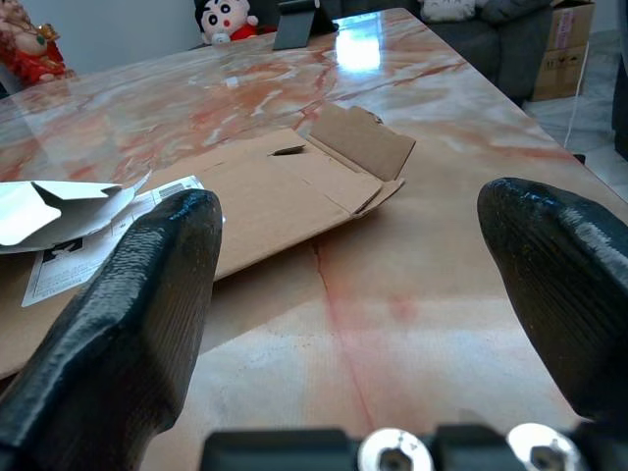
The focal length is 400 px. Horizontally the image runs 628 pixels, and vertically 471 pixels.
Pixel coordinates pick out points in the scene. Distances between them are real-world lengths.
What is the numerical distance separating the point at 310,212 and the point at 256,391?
0.085 m

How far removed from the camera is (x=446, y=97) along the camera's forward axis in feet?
1.052

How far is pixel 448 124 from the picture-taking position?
276mm

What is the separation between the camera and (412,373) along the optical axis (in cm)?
12.8

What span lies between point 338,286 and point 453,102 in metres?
0.212

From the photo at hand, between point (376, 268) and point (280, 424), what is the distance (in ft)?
0.243

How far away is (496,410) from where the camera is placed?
0.368ft

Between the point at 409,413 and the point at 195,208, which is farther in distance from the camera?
the point at 409,413

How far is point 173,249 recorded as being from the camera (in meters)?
0.068

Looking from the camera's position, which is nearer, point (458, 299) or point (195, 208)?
point (195, 208)

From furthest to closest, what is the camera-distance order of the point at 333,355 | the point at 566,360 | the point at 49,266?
the point at 49,266, the point at 333,355, the point at 566,360

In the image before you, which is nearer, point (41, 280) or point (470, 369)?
point (470, 369)

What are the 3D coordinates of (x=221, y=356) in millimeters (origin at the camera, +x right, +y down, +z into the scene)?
(-33, 48, 150)

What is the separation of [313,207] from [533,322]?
0.124 m

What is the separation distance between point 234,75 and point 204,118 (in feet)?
0.592

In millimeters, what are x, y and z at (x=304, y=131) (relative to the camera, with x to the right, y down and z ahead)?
(-3, -78, 322)

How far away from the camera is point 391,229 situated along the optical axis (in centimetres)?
18.7

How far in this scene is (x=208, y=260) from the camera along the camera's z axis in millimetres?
91

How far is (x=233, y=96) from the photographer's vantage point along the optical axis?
1.505 feet

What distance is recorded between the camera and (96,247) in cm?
20.7

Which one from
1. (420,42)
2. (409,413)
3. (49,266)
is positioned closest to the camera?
(409,413)

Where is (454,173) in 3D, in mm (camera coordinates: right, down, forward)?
(81, -31, 217)

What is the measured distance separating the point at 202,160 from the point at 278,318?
0.164 meters
